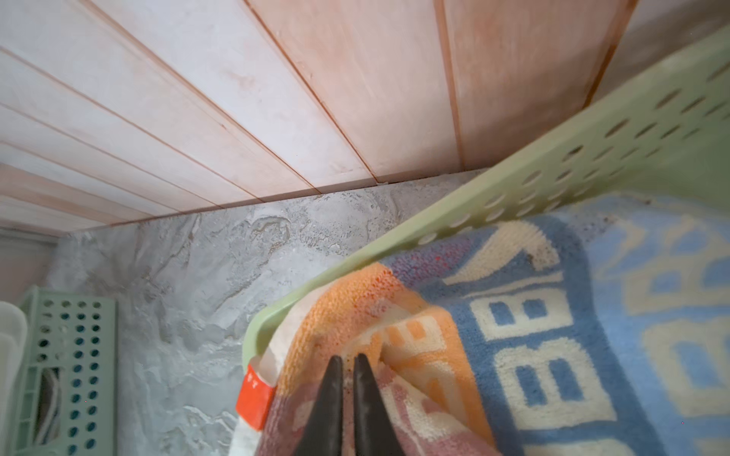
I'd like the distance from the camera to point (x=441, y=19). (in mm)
105 mm
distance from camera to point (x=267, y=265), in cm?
24.3 cm
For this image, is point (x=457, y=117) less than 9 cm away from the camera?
no
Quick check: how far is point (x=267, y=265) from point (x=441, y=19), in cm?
21.4 cm
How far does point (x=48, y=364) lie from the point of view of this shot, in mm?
267 mm
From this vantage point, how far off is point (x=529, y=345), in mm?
123 mm
